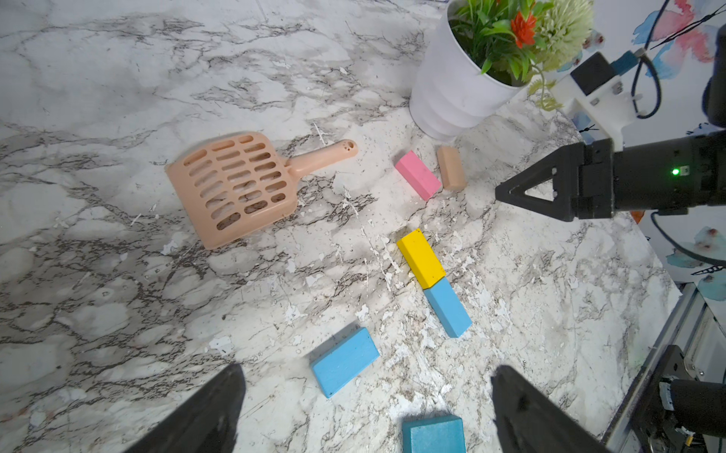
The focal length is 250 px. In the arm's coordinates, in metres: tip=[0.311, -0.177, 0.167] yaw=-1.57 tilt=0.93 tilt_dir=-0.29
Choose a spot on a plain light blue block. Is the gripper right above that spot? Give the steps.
Plain light blue block: pixel (341, 364)
Going straight down, the gripper lands at: (304, 359)
Error right in the image ≈ 0.031 m
Error up in the image ≈ -0.003 m
Image right, in the arm's axes = (cos(yaw), sin(yaw)) = (cos(-1.57), sin(-1.57)) = (0.001, -1.000)
Image up, in the arm's axes = (-sin(yaw), cos(yaw)) = (1.000, 0.001)
Move = error right × image right + error up × image up = 0.031 × (0.001, -1.000) + (-0.003) × (1.000, 0.001) = (-0.003, -0.031) m
Target = tip + move = (0.311, -0.177) + (-0.003, -0.031) = (0.308, -0.208) m
Length of the move = √((-0.003)² + (-0.031)²) = 0.031 m
Lined up (within 0.02 m)? 0.031 ≥ 0.02, so no
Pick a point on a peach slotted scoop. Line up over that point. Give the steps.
Peach slotted scoop: pixel (235, 183)
Going straight down, the gripper lands at: (304, 359)
Error right in the image ≈ -0.079 m
Error up in the image ≈ 0.139 m
Image right, in the arm's axes = (cos(yaw), sin(yaw)) = (cos(-1.57), sin(-1.57)) = (0.001, -1.000)
Image up, in the arm's axes = (-sin(yaw), cos(yaw)) = (1.000, 0.001)
Move = error right × image right + error up × image up = -0.079 × (0.001, -1.000) + 0.139 × (1.000, 0.001) = (0.139, 0.079) m
Target = tip + move = (0.311, -0.177) + (0.139, 0.079) = (0.450, -0.098) m
Length of the move = √(0.139² + 0.079²) = 0.160 m
Lined up before moving (within 0.02 m)? 0.160 ≥ 0.02, so no
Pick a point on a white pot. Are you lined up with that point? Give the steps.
White pot: pixel (457, 95)
Going straight down, the gripper lands at: (304, 359)
Error right in the image ≈ 0.143 m
Error up in the image ≈ 0.270 m
Image right, in the arm's axes = (cos(yaw), sin(yaw)) = (cos(-1.57), sin(-1.57)) = (0.001, -1.000)
Image up, in the arm's axes = (-sin(yaw), cos(yaw)) = (1.000, 0.001)
Move = error right × image right + error up × image up = 0.143 × (0.001, -1.000) + 0.270 × (1.000, 0.001) = (0.270, -0.143) m
Target = tip + move = (0.311, -0.177) + (0.270, -0.143) = (0.581, -0.320) m
Length of the move = √(0.270² + (-0.143)²) = 0.306 m
Lined up (within 0.02 m)? 0.306 ≥ 0.02, so no
